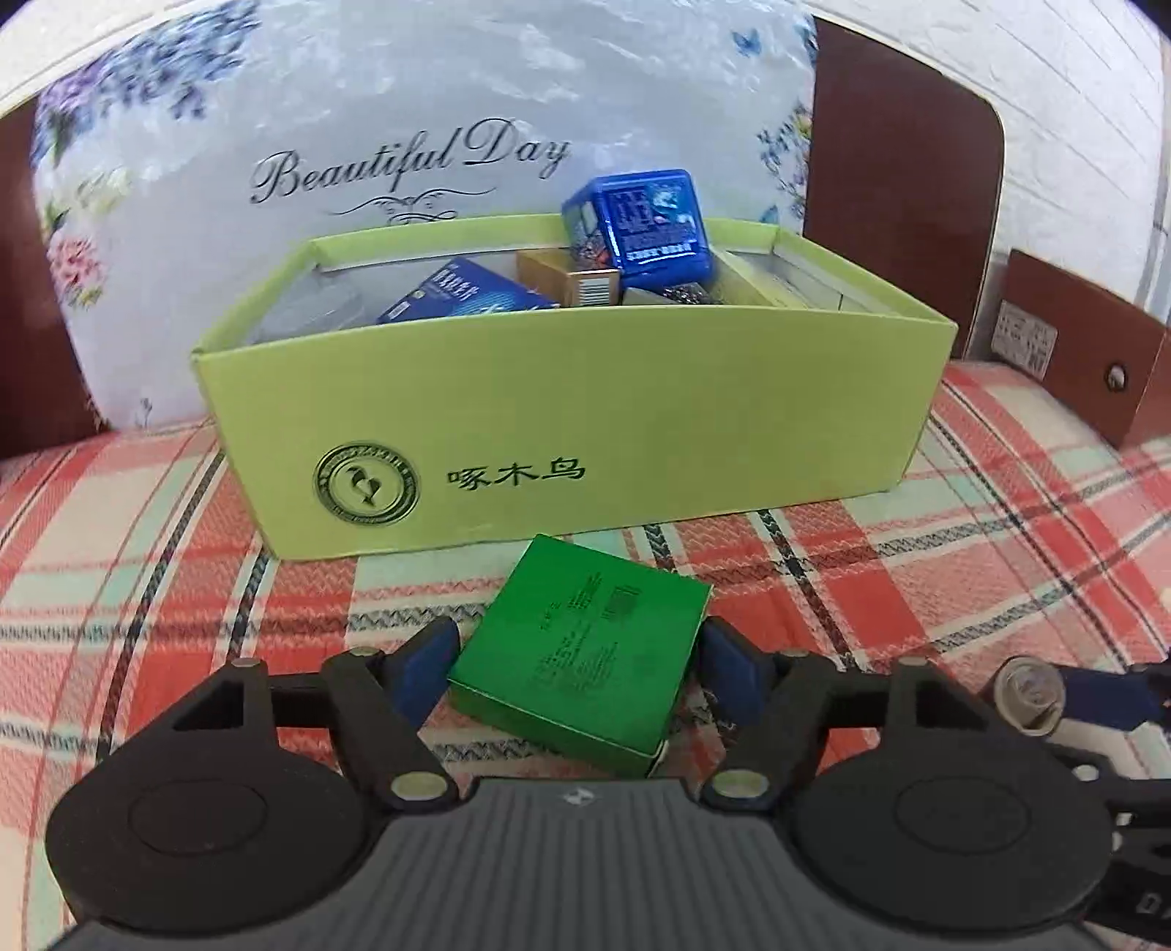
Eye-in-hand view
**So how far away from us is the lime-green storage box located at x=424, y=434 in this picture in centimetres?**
16.1

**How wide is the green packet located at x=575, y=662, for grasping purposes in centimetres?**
5.5

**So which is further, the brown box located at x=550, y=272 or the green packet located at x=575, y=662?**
brown box

